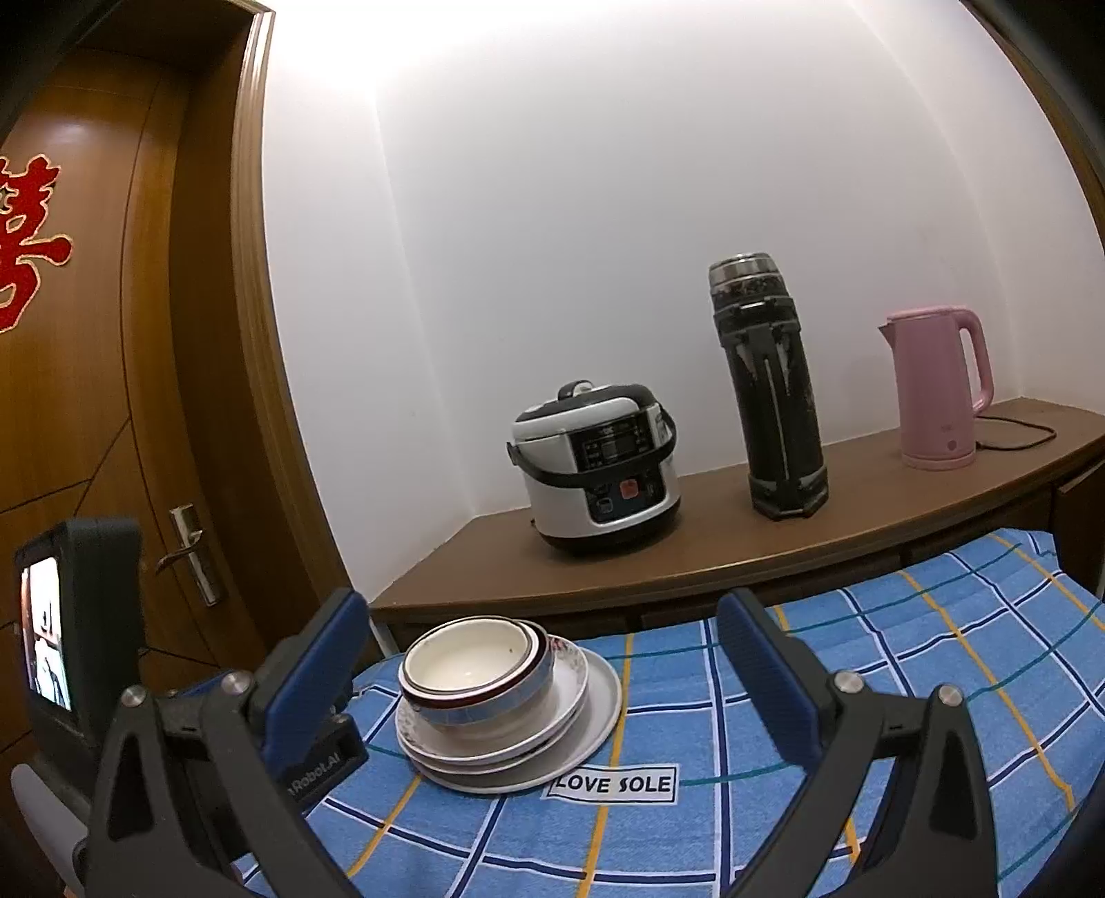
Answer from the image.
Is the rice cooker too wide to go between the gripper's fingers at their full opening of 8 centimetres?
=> yes
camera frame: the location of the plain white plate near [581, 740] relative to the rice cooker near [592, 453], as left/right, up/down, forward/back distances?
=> 3.0 centimetres to the left; 23.5 centimetres down; 21.2 centimetres back
